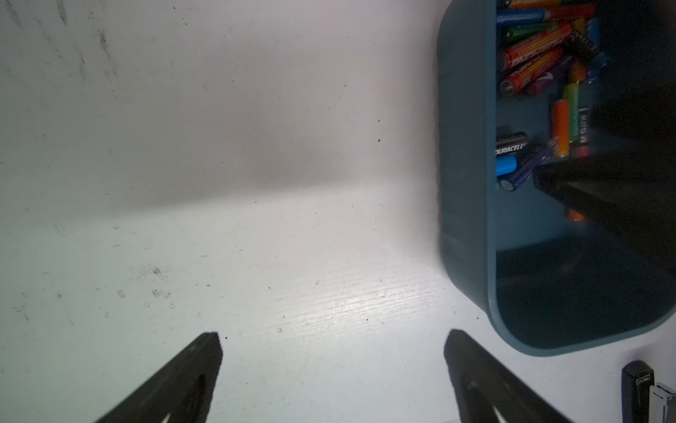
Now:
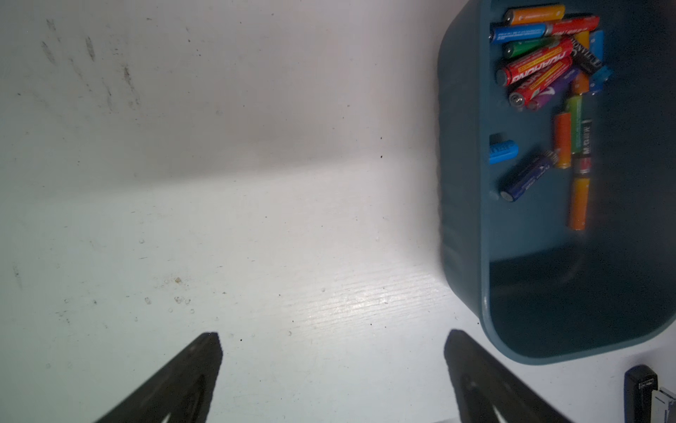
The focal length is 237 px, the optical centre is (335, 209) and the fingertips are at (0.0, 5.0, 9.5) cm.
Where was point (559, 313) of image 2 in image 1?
[562, 304]
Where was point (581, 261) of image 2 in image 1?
[581, 252]
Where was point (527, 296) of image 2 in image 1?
[528, 289]
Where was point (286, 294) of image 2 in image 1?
[276, 287]
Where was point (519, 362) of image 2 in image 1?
[526, 354]
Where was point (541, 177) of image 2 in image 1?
[541, 166]
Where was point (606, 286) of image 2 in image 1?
[606, 277]
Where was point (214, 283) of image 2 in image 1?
[197, 275]
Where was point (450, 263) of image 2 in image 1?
[452, 253]
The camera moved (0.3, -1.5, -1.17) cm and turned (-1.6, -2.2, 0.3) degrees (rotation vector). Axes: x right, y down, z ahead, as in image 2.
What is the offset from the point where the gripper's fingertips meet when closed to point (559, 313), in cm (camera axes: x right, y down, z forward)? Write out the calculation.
Same point in image 1: (562, 304)
Lens distortion: small
With the camera's turn undone = (562, 304) rotated by (1.6, 2.2, -0.3) degrees = (578, 299)
Parallax in x = 578 - 559 = 19 px
Pixels from centre = 578 - 335 = 243 px
Depth = (focal length * move right - pixels from centre * move ahead) / parallax = (237 * 0.3 - 243 * (-1.17)) / 19 = (71.1 - (-284.31)) / 19 = 355.41 / 19 = 18.7 cm
Right of the camera: about 17.8 cm
Down from the camera: about 7.8 cm
From the fingertips = (right, down, depth) - fingertips = (17.8, 7.8, 18.7) - (0.0, 5.0, 9.5) = (17.8, 2.8, 9.2) cm
Between the fingers? no
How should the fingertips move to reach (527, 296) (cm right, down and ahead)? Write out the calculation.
Same point in image 1: (528, 289)
Lens distortion: small
With the camera's turn undone = (528, 289) rotated by (1.6, 2.2, -0.3) degrees = (542, 283)
Parallax in x = 542 - 527 = 15 px
Pixels from centre = 542 - 335 = 207 px
Depth = (focal length * move right - pixels from centre * move ahead) / parallax = (237 * 0.3 - 207 * (-1.17)) / 15 = (71.1 - (-242.19)) / 15 = 313.29 / 15 = 20.9 cm
Right of the camera: about 17.0 cm
Down from the camera: about 7.3 cm
From the fingertips = (right, down, depth) - fingertips = (17.0, 7.3, 20.9) - (0.0, 5.0, 9.5) = (17.0, 2.3, 11.4) cm
Between the fingers? no
